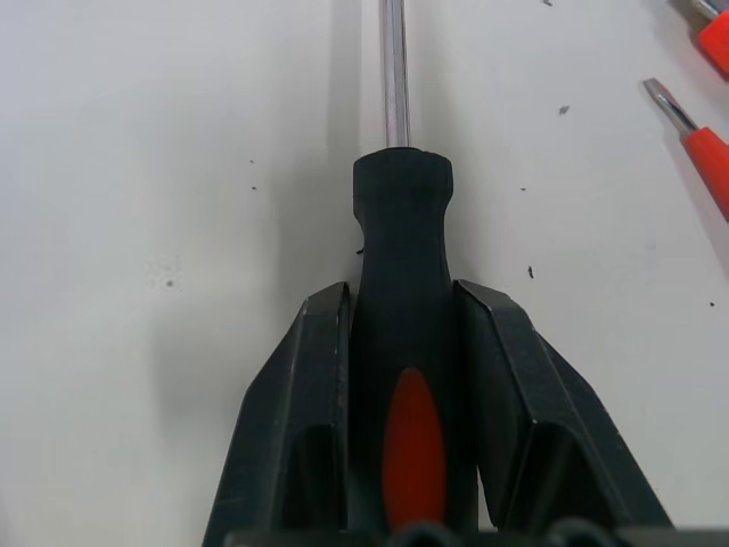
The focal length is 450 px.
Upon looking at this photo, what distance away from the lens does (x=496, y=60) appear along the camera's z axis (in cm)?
12.1

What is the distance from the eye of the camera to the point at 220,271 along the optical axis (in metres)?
0.101

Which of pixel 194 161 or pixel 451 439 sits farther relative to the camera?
pixel 194 161

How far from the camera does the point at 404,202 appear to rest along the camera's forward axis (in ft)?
0.298

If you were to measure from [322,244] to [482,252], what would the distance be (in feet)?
0.123

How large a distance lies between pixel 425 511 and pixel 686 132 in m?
0.117

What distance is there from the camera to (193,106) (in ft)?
0.363

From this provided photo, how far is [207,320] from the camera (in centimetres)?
9.8

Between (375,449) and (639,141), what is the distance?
103 mm

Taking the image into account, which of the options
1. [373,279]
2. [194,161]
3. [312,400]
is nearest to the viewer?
[312,400]

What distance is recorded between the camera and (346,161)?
0.110 m

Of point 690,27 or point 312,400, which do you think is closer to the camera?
point 312,400

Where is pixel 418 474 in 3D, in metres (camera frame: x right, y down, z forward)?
(0.008, 0.031, 0.070)

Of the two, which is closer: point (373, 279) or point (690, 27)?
point (373, 279)

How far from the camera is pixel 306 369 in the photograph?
2.55 inches

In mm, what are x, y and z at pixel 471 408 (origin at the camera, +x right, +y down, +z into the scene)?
(18, 23, 78)

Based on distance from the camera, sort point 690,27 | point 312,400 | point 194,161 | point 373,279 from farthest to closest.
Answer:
1. point 690,27
2. point 194,161
3. point 373,279
4. point 312,400

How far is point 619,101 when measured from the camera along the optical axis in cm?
12.1

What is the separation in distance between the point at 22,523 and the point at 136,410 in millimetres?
29

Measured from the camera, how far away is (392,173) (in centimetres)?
9.2

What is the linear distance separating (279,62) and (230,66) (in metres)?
0.012

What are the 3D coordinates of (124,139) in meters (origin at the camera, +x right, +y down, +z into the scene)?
(-0.057, -0.032, 0.108)
